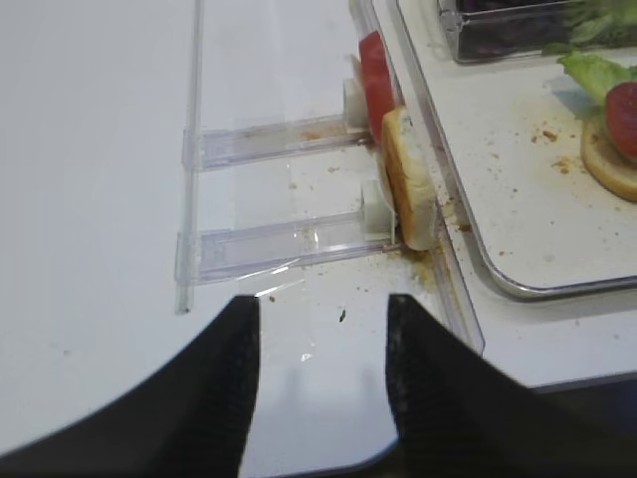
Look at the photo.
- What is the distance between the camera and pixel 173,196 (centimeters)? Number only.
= 37.7
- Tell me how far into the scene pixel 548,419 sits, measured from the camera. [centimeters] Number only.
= 6.5
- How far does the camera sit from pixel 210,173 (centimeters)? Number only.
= 38.7
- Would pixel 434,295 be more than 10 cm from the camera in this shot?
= yes
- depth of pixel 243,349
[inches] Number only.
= 3.9
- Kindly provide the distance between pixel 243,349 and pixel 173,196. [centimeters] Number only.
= 29.8
